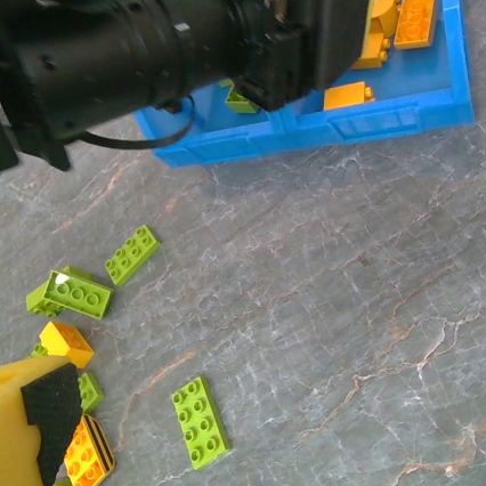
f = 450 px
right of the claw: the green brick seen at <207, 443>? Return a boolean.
false
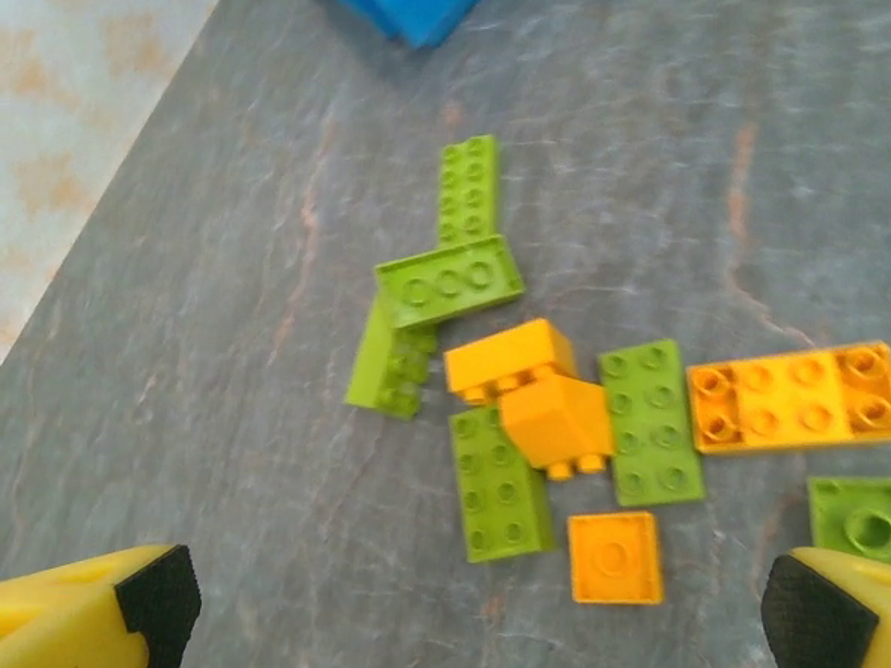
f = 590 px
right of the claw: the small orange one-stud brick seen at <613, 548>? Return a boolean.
true
